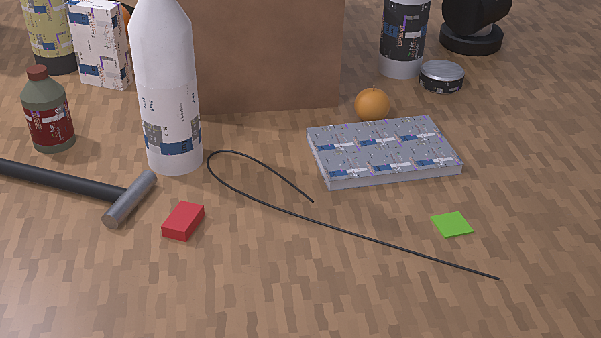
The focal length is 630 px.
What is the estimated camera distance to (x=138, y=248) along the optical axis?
2.794 feet

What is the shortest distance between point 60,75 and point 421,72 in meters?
0.71

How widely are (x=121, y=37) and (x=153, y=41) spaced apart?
13.19 inches

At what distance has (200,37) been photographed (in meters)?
1.04

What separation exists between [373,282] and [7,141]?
2.164 ft

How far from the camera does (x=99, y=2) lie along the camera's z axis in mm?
1122

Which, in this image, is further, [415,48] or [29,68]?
[415,48]

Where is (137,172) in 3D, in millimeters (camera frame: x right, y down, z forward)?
(-256, 5, 989)

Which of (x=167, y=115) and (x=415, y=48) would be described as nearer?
(x=167, y=115)

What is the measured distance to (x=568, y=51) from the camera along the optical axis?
4.490 feet

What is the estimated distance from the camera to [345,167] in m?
0.98

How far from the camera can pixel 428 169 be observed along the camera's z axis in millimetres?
981

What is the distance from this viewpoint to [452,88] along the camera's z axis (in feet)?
3.93

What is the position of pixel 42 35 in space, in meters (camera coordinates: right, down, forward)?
(-0.486, -0.251, 1.184)

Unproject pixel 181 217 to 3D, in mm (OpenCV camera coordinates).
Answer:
(-166, 68, 874)

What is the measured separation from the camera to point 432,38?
1409 mm

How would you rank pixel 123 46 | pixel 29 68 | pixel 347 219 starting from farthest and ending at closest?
pixel 123 46 > pixel 29 68 > pixel 347 219

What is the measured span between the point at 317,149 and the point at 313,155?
0.91 inches

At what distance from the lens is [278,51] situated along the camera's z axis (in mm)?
1076

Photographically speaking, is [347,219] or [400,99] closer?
[347,219]

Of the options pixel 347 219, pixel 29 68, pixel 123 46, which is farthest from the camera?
pixel 123 46

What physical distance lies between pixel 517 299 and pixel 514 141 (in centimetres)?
37.2

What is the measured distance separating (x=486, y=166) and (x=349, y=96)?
303 millimetres
